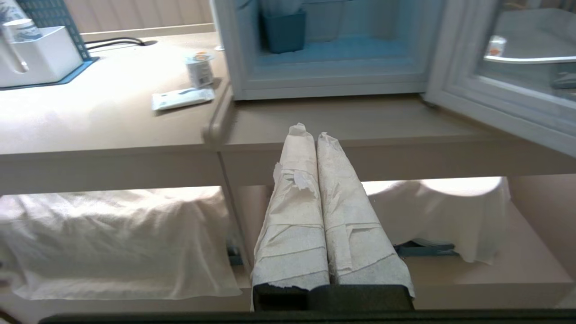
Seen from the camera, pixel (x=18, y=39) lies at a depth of six hundred seventy-three millimetres.
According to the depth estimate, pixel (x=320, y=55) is five hundred ninety-four millimetres from the camera.
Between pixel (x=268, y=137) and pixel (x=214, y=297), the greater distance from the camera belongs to pixel (x=214, y=297).
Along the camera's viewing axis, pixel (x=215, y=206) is seven hundred seventy-two millimetres out.
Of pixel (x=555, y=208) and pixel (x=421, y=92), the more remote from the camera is pixel (x=555, y=208).
